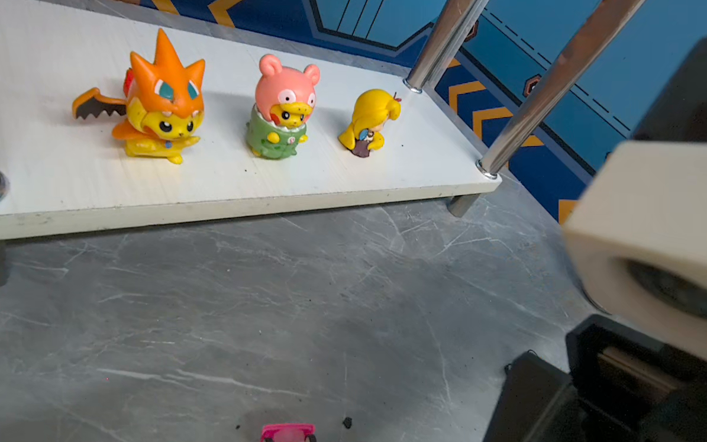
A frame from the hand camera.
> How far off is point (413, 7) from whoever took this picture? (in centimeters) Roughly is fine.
79 cm
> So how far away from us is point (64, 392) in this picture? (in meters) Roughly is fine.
0.20 m
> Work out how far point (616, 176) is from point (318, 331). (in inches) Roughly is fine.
10 in
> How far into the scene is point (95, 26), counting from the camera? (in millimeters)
310 mm
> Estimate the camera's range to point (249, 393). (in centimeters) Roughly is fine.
25 cm
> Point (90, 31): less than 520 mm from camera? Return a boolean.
true
